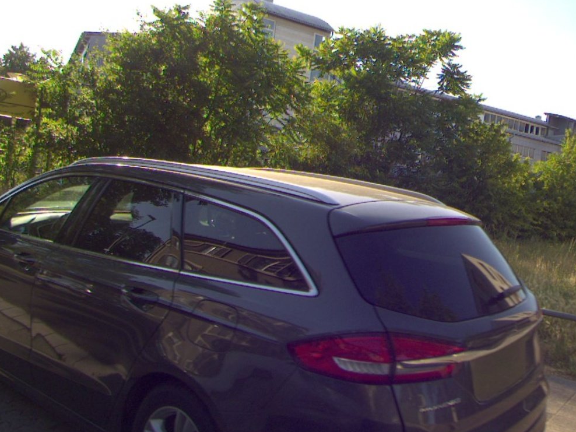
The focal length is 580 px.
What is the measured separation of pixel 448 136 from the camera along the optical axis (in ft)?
85.3

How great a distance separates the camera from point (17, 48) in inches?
2587

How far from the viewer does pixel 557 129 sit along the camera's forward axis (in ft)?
231

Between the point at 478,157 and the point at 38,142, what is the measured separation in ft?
62.1

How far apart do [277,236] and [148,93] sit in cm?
1622

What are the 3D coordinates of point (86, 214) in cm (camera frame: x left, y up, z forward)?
(101, 1, 320)

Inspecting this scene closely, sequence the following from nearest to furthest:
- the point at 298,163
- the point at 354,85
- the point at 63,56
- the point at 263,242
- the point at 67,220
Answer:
1. the point at 263,242
2. the point at 67,220
3. the point at 63,56
4. the point at 354,85
5. the point at 298,163

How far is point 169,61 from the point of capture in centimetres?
1764

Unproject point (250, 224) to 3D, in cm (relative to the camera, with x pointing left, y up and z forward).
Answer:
(15, -3, 244)

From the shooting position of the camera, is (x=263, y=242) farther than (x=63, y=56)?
No

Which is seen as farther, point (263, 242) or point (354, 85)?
point (354, 85)

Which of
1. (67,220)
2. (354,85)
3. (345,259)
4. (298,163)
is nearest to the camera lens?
(345,259)

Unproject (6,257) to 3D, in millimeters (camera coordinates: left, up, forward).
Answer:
(1469, -212, 3389)

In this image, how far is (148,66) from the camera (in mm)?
19219

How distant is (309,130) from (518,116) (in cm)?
5371

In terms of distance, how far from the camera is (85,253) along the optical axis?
10.3 feet

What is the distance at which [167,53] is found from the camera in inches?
780

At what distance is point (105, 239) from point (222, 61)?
1791 cm

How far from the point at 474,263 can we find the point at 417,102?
75.4 ft

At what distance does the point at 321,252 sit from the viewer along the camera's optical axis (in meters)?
2.19

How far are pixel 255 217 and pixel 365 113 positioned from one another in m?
21.8

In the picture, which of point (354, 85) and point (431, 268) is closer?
point (431, 268)

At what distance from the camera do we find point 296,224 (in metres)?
2.30
